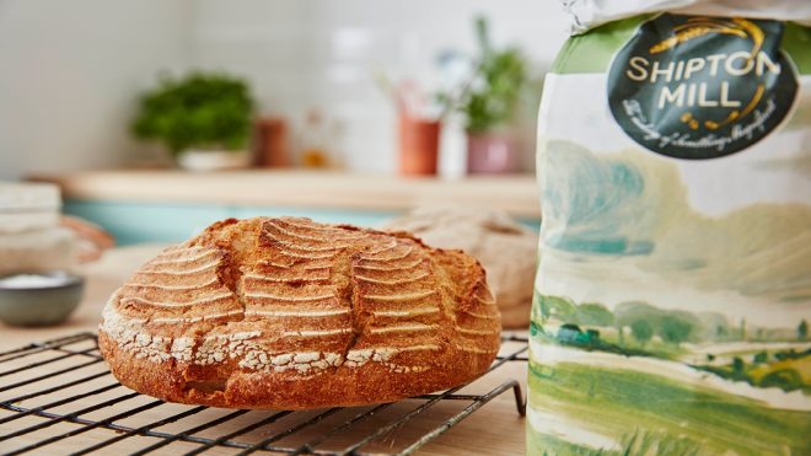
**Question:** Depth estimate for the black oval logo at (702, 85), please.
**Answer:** About 27.5 inches.

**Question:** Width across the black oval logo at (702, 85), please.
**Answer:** About 3.7 inches.

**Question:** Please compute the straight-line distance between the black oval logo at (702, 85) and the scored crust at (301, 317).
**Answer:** About 9.6 inches.

